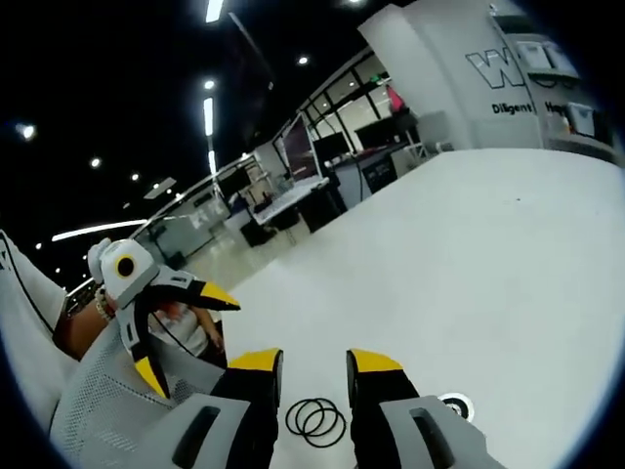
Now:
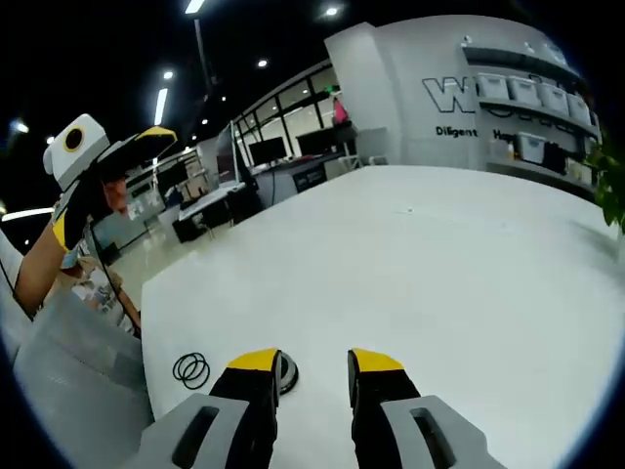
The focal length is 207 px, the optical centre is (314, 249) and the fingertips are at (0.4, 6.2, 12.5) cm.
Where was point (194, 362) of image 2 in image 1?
[320, 411]
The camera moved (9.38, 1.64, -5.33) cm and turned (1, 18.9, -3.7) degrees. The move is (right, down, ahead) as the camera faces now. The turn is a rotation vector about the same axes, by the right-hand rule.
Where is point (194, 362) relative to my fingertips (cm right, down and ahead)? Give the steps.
In image 1: (320, 411)
Lens distortion: large, but it has little effect on this depth
Corrected for the turn = (320, 411) rotated by (-1, -18.9, 3.7) degrees = (238, 424)
Parallax in y = 424 - 362 = 62 px
Pixels from centre = 424 - 249 = 175 px
Depth = (focal length * move down - pixels from centre * move ahead) / parallax = (207 * 1.64 - 175 * (-5.33)) / 62 = (339.48 - (-932.75)) / 62 = 1272.23 / 62 = 20.5 cm
Right of the camera ≈ -15.6 cm
Down from the camera ≈ 14.8 cm
Offset = (right, down, depth) - fingertips = (-15.6, 14.8, 20.5) - (0.4, 6.2, 12.5) = (-16.0, 8.6, 8.0) cm
If I closed now, would that point be between the fingertips? no
